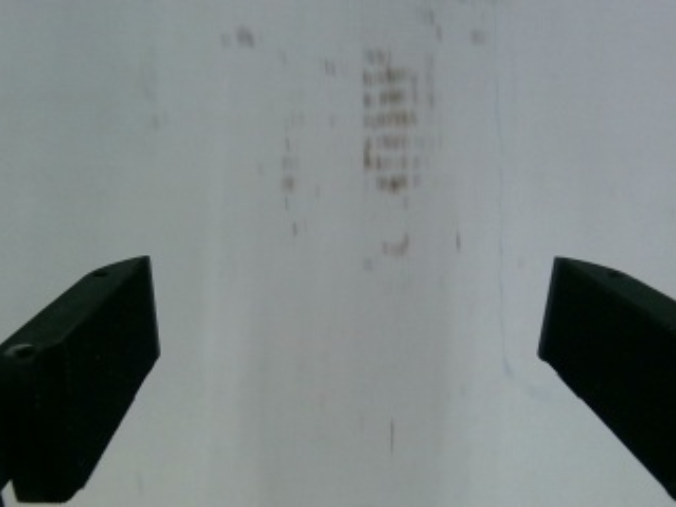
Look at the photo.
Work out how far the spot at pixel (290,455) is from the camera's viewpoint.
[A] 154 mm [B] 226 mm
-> B
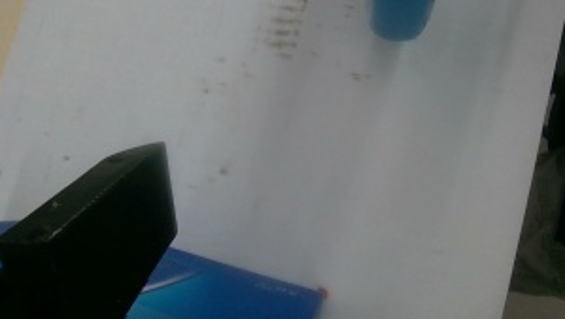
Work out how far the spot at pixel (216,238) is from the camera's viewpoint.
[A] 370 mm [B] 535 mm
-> A
